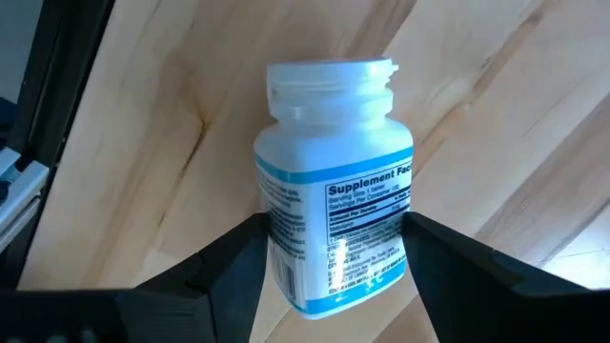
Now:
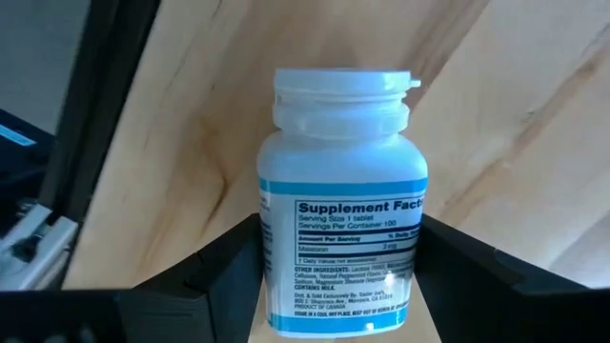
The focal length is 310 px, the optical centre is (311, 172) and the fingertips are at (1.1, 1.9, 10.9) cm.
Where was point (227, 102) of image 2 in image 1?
[206, 44]
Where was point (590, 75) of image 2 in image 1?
[536, 24]
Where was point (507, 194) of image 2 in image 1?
[467, 136]
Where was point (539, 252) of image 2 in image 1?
[496, 190]
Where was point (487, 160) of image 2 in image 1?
[450, 103]
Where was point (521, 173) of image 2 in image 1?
[480, 115]
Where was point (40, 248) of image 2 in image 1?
[10, 192]
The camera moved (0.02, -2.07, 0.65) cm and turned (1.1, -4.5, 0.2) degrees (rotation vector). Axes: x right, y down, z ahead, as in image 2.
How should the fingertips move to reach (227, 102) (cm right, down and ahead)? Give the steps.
In image 1: (206, 44)
Lens distortion: small
Without the rotation = (206, 44) rotated by (-1.1, 4.5, -0.2) degrees = (233, 54)
Parallax in y = 54 − 102 = -48 px
Pixels from centre = 54 − 172 = -118 px
Depth = (focal length × move down − pixels from centre × move ahead) / parallax = (310 × (-2.07) − (-118) × 0.65) / (-48) = (-641.7 − (-76.7)) / (-48) = -565 / (-48) = 11.8 cm
Right of the camera = (x − centre x) × depth / focal length = (227 − 311) × 11.8 / 310 = -3.2 cm
Down from the camera = (y − centre y) × depth / focal length = (102 − 172) × 11.8 / 310 = -2.7 cm
Offset = (right, down, depth) − fingertips = (-3.2, -2.7, 11.8) − (1.1, 1.9, 10.9) = (-4.3, -4.6, 0.9) cm
Is that point where the fingertips would close? no
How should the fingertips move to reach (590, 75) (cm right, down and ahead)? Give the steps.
In image 1: (536, 24)
Lens distortion: small
Without the rotation = (536, 24) rotated by (-1.1, 4.5, -0.2) degrees = (573, 21)
Parallax in y = 21 − 75 = -54 px
Pixels from centre = 21 − 172 = -151 px
Depth = (focal length × move down − pixels from centre × move ahead) / parallax = (310 × (-2.07) − (-151) × 0.65) / (-54) = (-641.7 − (-98.15)) / (-54) = -543.55 / (-54) = 10.1 cm
Right of the camera = (x − centre x) × depth / focal length = (590 − 311) × 10.1 / 310 = 9.1 cm
Down from the camera = (y − centre y) × depth / focal length = (75 − 172) × 10.1 / 310 = -3.2 cm
Offset = (right, down, depth) − fingertips = (9.1, -3.2, 10.1) − (1.1, 1.9, 10.9) = (8.0, -5.1, -0.8) cm
Is that point where the fingertips would close? no
